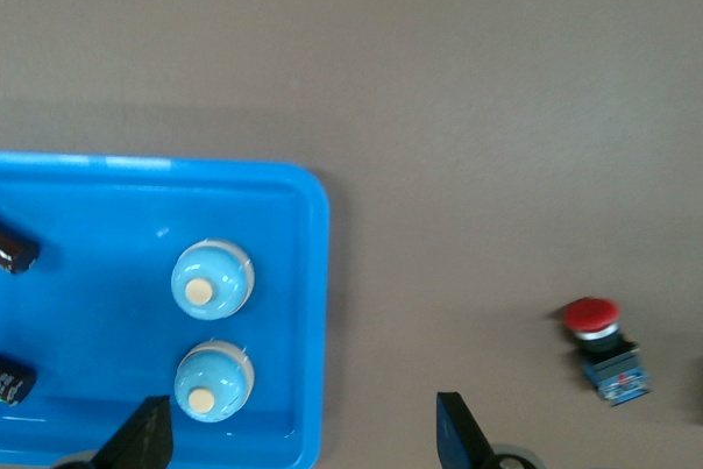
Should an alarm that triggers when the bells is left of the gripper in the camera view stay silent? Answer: no
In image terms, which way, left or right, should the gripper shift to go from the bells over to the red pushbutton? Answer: right
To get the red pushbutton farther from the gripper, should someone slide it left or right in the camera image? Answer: right
